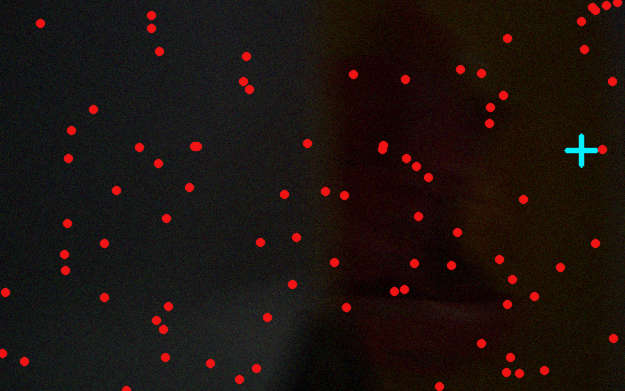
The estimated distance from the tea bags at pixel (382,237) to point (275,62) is 5 inches.
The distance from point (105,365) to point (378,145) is 7 inches.
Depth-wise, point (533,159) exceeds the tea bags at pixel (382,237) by 1 inch.
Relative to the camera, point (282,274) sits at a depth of 5 inches.
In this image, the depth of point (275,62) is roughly 5 inches.
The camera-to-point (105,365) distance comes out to 5 inches.
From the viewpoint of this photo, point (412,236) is 4 inches away.
